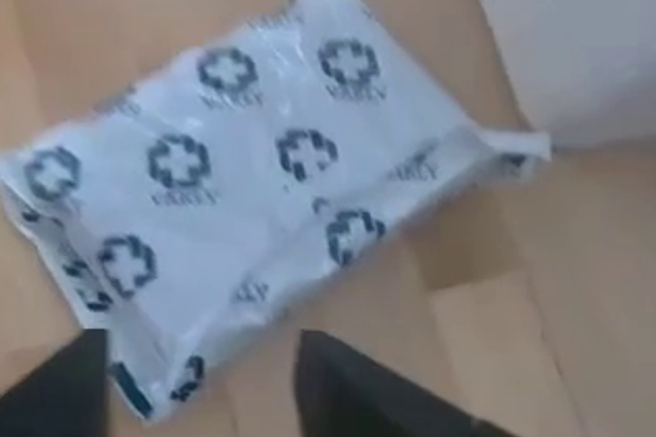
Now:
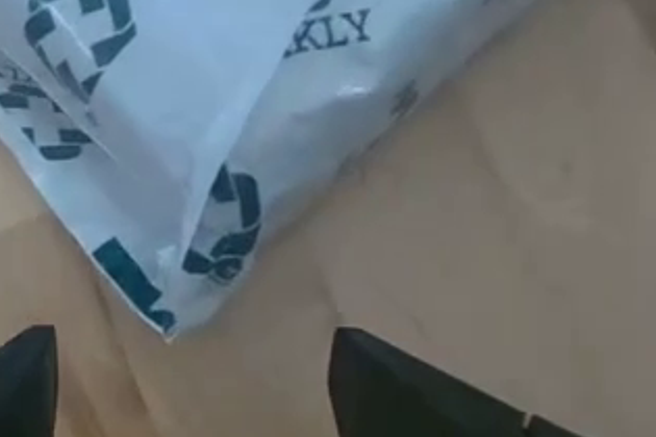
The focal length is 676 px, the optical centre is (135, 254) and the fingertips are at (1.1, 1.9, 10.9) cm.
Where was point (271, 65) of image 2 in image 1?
[220, 306]
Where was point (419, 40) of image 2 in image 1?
[288, 298]
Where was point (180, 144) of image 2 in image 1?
[170, 336]
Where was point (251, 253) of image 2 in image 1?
[195, 390]
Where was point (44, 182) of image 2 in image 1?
[85, 320]
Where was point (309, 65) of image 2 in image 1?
[236, 308]
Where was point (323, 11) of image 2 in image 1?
[246, 282]
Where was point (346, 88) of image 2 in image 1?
[252, 320]
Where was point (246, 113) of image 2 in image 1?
[206, 327]
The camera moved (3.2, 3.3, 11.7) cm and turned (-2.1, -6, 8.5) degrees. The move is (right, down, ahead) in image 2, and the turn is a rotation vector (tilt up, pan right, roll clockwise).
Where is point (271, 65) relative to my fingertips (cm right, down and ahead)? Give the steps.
In image 1: (220, 306)
Lens distortion: small
With the camera's turn undone = (220, 306) rotated by (2.1, 6, -8.5) degrees = (298, 263)
Disparity in y = 263 - 65 = 198 px
Pixels from centre = 263 - 254 = 9 px
Depth = (focal length * move down - pixels from centre * move ahead) / disparity = (676 * 3.3 - 9 * 11.7) / 198 = (2230.8 - 105.3) / 198 = 2125.5 / 198 = 10.7 cm
Right of the camera = (x - centre x) * depth / focal length = (271 - 135) * 10.7 / 676 = 2.2 cm
Down from the camera = (y - centre y) * depth / focal length = (65 - 254) * 10.7 / 676 = -3.0 cm
Offset = (right, down, depth) - fingertips = (2.2, -3.0, 10.7) - (1.1, 1.9, 10.9) = (1.1, -4.9, -0.2) cm
If I closed now, would that point be between the fingertips? no
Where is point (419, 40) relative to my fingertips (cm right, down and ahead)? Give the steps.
In image 1: (288, 298)
Lens distortion: small
With the camera's turn undone = (288, 298) rotated by (2.1, 6, -8.5) degrees = (367, 245)
Disparity in y = 245 - 40 = 205 px
Pixels from centre = 245 - 254 = -9 px
Depth = (focal length * move down - pixels from centre * move ahead) / disparity = (676 * 3.3 - (-9) * 11.7) / 205 = (2230.8 - (-105.3)) / 205 = 2336.1 / 205 = 11.4 cm
Right of the camera = (x - centre x) * depth / focal length = (419 - 135) * 11.4 / 676 = 4.8 cm
Down from the camera = (y - centre y) * depth / focal length = (40 - 254) * 11.4 / 676 = -3.6 cm
Offset = (right, down, depth) - fingertips = (4.8, -3.6, 11.4) - (1.1, 1.9, 10.9) = (3.7, -5.5, 0.5) cm
If I closed now, would that point be between the fingertips? no
